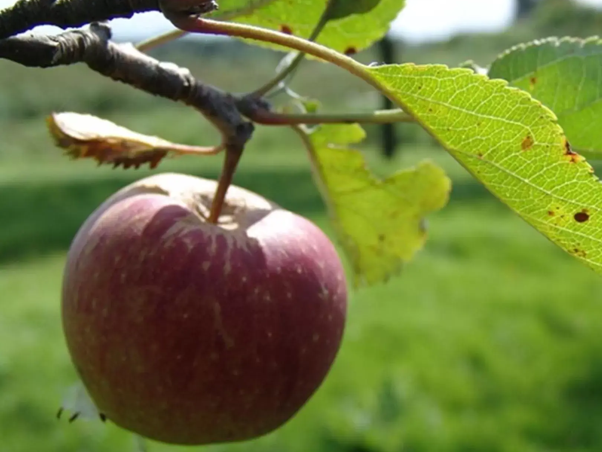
**Question:** Find which of the apple stem and the green leaf seen at <534, 171> lies farther from the camera. Tell me briefly.
**Answer:** The apple stem is the more distant one.

**Question:** please estimate depth for the spot at <409, 225>
Tell me briefly.
**Answer:** 40.5 centimeters, roughly.

**Question:** What is the distance between the apple seen at <201, 310> and the spot at <409, 225>, measured point to point? Tell me briefly.
**Answer:** About 10.7 centimeters, straight-line.

